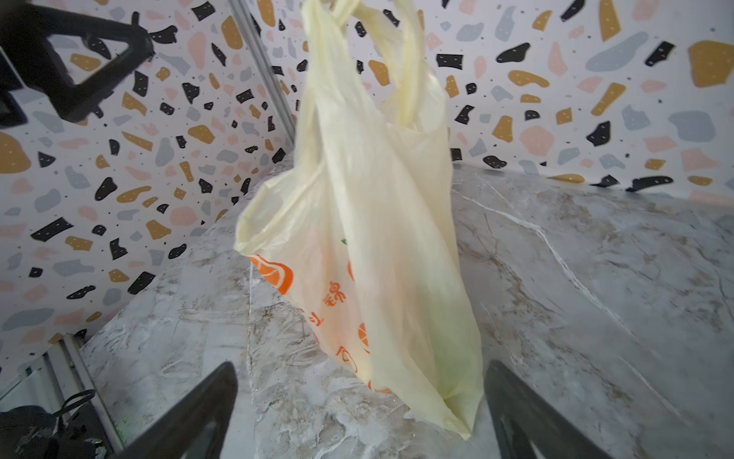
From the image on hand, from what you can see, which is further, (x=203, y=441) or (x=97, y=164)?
(x=97, y=164)

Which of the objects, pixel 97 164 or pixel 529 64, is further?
pixel 97 164

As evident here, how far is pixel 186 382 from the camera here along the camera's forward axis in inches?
16.47

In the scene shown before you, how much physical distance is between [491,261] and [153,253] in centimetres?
76.8

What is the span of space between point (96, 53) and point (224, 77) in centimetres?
24.0

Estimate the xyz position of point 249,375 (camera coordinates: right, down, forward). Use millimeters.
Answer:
(-176, 215, 401)

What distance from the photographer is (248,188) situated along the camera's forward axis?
31.68 inches

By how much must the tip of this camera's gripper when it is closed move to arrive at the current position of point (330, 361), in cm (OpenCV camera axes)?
(-4.7, 13.5, 29.1)

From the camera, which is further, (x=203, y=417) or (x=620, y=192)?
(x=620, y=192)

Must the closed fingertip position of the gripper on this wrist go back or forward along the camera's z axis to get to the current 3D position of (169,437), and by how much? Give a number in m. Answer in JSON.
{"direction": "back", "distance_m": 0.032}

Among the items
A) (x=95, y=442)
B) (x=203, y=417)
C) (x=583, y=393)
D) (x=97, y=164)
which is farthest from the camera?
(x=97, y=164)

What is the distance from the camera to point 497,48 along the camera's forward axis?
44.2 centimetres

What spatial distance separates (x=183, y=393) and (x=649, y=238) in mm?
756

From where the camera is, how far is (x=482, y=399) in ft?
1.026

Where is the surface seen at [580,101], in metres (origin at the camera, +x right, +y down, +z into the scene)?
(0.364, -0.196, 0.428)

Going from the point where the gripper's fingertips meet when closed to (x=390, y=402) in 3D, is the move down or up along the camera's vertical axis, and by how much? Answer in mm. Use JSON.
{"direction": "down", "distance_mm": 163}

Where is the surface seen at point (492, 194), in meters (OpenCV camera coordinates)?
(0.263, -0.064, 0.515)

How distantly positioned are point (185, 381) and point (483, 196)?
2.027 ft

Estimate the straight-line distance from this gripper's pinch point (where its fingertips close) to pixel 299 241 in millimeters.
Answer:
137

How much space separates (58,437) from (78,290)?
27.8cm

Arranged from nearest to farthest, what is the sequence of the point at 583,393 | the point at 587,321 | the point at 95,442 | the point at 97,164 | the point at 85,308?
the point at 583,393
the point at 587,321
the point at 95,442
the point at 97,164
the point at 85,308

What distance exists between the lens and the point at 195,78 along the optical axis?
0.622 metres

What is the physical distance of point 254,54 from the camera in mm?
706

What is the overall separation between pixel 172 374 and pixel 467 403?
1.525 feet

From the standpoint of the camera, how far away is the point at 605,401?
0.947ft

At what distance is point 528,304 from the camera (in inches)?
14.60

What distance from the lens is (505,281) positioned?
400 millimetres
